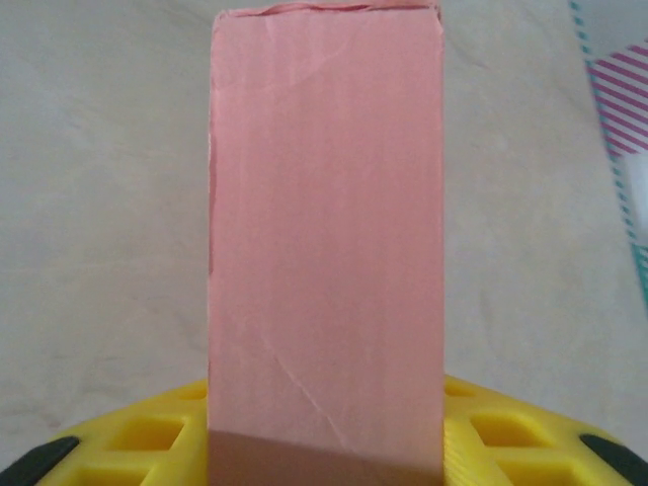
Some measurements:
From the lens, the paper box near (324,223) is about 67 millimetres away.
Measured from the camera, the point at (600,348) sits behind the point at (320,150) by 261 millimetres.
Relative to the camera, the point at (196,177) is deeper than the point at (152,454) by 128 millimetres.
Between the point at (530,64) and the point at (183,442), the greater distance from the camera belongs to the point at (530,64).
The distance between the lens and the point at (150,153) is 180 millimetres.
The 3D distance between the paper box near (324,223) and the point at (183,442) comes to 42 millimetres.
